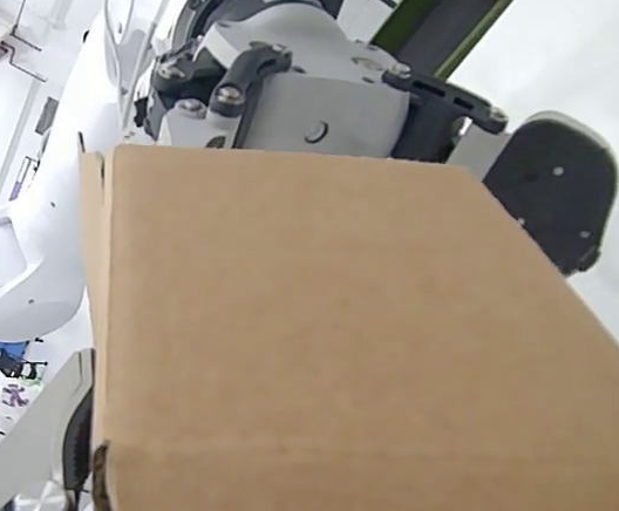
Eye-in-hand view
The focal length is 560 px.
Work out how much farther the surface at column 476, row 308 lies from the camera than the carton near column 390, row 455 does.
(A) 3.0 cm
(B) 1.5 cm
A
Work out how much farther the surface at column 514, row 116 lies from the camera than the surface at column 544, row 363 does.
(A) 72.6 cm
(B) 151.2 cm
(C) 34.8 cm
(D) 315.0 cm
C
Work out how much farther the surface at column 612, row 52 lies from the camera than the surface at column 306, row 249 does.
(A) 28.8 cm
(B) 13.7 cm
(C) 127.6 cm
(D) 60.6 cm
A
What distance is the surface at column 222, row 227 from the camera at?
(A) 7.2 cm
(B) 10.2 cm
B
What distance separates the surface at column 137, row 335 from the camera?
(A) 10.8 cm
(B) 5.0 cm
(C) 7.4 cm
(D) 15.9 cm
C
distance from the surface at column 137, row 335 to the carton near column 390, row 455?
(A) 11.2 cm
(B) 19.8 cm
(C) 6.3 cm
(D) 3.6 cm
D
